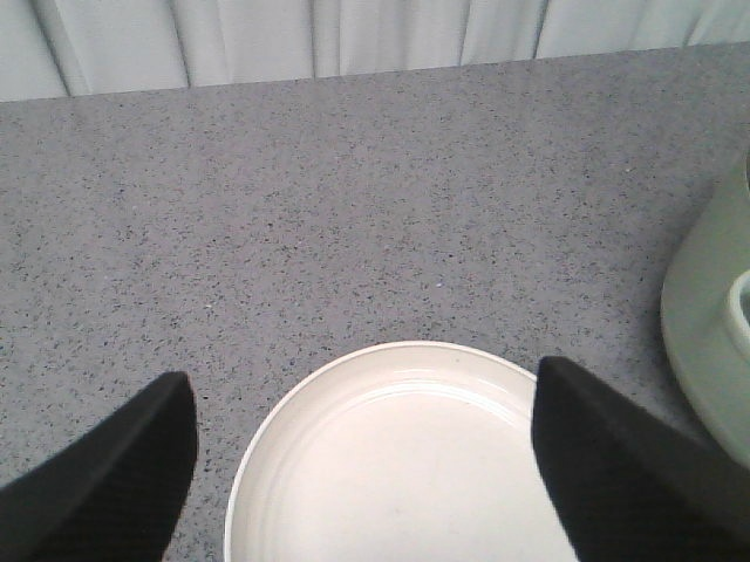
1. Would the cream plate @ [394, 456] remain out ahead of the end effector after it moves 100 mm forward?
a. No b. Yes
b
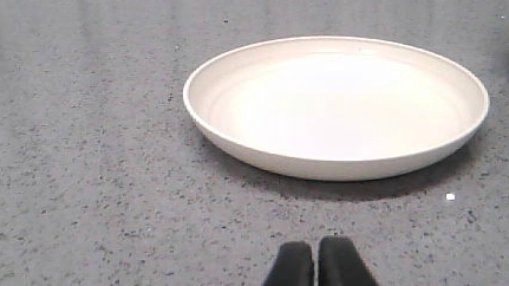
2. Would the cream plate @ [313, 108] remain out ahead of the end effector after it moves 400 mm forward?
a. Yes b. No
b
